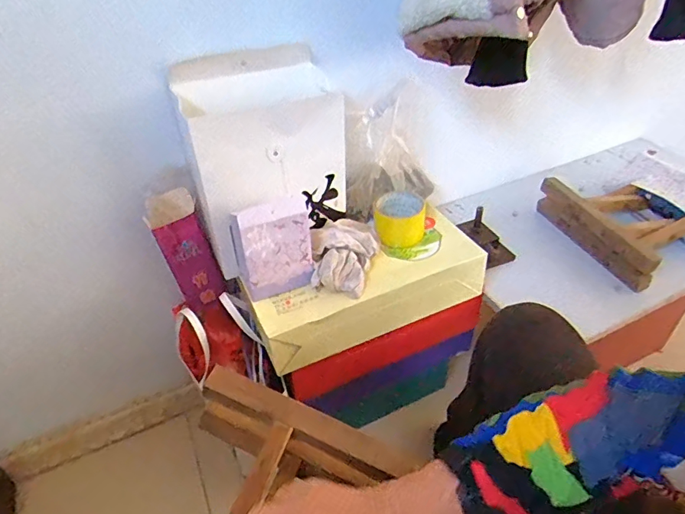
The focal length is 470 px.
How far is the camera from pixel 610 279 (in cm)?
93.9

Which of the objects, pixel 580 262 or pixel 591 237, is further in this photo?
pixel 580 262

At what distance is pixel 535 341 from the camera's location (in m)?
0.639

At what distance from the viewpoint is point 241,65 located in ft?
2.229

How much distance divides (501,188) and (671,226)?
32.3 cm

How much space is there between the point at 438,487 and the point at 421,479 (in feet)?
0.048

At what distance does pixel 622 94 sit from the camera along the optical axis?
3.442 ft

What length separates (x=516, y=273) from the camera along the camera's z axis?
102.2 cm

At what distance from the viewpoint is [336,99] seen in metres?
0.670

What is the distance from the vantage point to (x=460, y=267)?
0.744 m

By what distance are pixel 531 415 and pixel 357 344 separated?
0.379m

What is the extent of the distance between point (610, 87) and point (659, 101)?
0.578ft

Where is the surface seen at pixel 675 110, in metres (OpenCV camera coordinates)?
(0.802, -0.352, 1.136)

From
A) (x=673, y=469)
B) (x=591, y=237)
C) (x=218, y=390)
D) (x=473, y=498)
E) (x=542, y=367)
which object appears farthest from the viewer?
(x=591, y=237)

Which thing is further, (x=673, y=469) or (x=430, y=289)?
(x=430, y=289)

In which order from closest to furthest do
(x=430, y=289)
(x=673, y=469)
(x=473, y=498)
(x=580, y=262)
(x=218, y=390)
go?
(x=673, y=469) < (x=473, y=498) < (x=218, y=390) < (x=430, y=289) < (x=580, y=262)

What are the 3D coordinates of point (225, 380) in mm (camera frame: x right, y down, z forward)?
(-119, 126, 481)

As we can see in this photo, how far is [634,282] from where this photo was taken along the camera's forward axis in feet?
2.676

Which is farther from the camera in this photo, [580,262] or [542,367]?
[580,262]

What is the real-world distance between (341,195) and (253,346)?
0.293m

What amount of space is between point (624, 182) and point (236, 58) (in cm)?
83.0

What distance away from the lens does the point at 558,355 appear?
0.633 meters

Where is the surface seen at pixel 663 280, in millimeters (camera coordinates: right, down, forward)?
(607, 44, 892)
